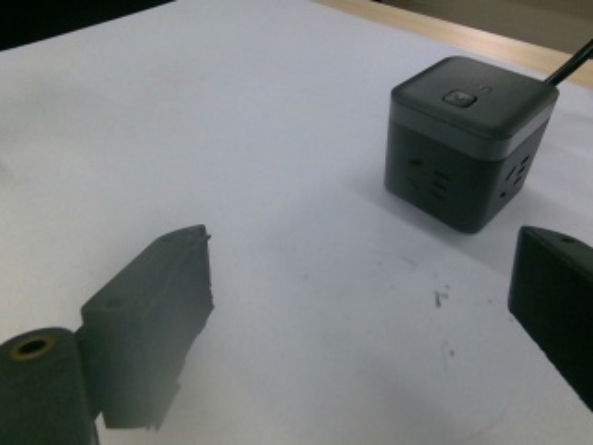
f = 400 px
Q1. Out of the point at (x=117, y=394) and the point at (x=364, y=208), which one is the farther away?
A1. The point at (x=364, y=208).

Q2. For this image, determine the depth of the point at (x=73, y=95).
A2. Around 0.334m.

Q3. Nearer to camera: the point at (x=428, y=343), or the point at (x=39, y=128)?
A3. The point at (x=428, y=343).

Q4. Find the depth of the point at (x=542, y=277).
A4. Around 0.084m.

